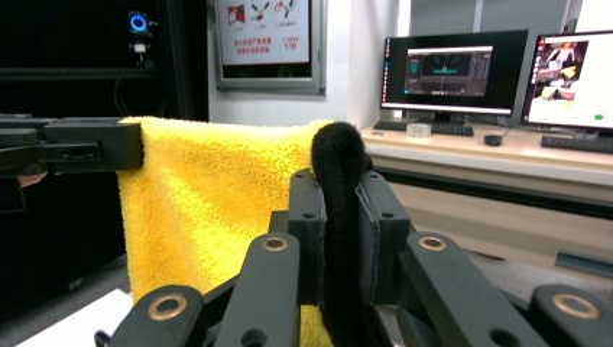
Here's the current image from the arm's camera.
Query: how far away is the point at 132,25 from the point at 451,158
[m] Return JSON.
Result: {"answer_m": 1.37}
Query: What's the distance from my viewpoint to the point at 310,116? [m] Return JSON.
Result: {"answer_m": 1.45}
Query: What's the spatial distance between the point at 310,116 and the point at 496,246? [m] Return JSON.
Result: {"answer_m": 0.93}
Query: distance camera the point at 451,158
[m] Return JSON.
Result: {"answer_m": 1.15}
Query: Which one is less deep in the scene, the point at 516,122 or the point at 542,321? Return JSON.
Result: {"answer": "point at 542,321"}
Query: how about the point at 406,269, is it farther than 0.1 m from the camera
Return JSON.
Result: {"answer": false}
Query: Need depth of the point at 132,25 from the camera. [m] Return JSON.
Result: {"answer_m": 1.28}
Query: i need the depth for the point at 496,246
[m] Return JSON.
Result: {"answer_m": 1.21}
